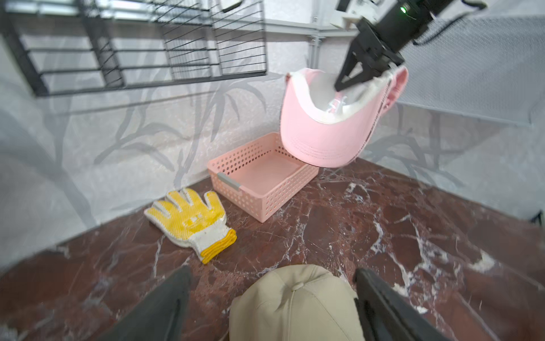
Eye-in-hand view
> How far are the fingers' ends from the yellow glove?
About 388 mm.
> Does the end effector have to travel left to line up with the beige fabric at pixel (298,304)? Answer yes or no.
no
> In the wrist camera's image, what's the vertical gap between the beige fabric and the gripper's pointing direction?
122 mm down in the tool frame.
> How far ahead of the fingertips is the beige fabric, measured along the gripper's pointing direction?
That'd be 58 mm.
